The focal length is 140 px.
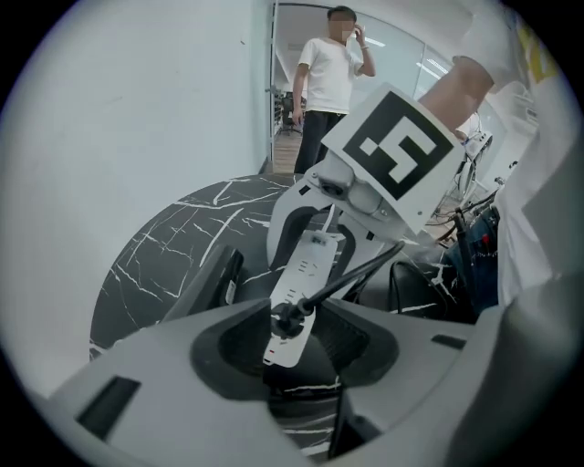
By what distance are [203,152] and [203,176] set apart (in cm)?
11.1

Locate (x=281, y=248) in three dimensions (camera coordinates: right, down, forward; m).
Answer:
(-0.013, 0.015, 0.149)

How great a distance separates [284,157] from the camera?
2175 millimetres

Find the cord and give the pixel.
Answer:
(365, 269)

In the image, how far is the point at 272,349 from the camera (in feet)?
0.427

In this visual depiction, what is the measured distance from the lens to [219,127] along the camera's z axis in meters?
0.585

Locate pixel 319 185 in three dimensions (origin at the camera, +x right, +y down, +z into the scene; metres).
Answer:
(0.021, -0.039, 0.105)

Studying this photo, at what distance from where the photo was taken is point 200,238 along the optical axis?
22.6 centimetres

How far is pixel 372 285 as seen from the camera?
0.191m

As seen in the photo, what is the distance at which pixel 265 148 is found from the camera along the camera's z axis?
1764mm

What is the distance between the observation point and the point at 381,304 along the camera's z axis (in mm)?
171

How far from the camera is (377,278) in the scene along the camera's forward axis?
19.7 centimetres

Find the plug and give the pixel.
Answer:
(287, 319)

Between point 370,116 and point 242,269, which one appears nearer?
point 370,116

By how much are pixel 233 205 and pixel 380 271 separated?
31.6 centimetres

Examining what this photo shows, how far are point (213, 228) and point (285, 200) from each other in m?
0.183

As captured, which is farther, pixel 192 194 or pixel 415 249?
pixel 192 194

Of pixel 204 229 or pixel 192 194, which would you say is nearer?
pixel 204 229

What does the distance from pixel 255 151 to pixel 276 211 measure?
152.8cm
